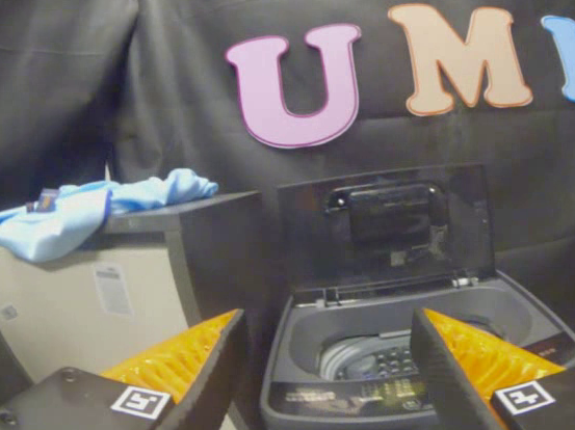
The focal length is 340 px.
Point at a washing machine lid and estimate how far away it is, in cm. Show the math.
Pixel: (386, 231)
Endpoints: (285, 243), (490, 220)
Apparent span = √((490 - 285)² + (243 - 220)²) = 206 px
True span ≈ 34.2 cm
Depth = focal length · true span / apparent span = 340 · 34.2 / 206 = 56.4 cm
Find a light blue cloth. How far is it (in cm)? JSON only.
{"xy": [58, 225], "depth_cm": 21.3}
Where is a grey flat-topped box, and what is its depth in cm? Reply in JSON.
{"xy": [178, 264], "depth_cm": 24.1}
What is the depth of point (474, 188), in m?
0.520
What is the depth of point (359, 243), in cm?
53.6
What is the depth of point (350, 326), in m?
0.512
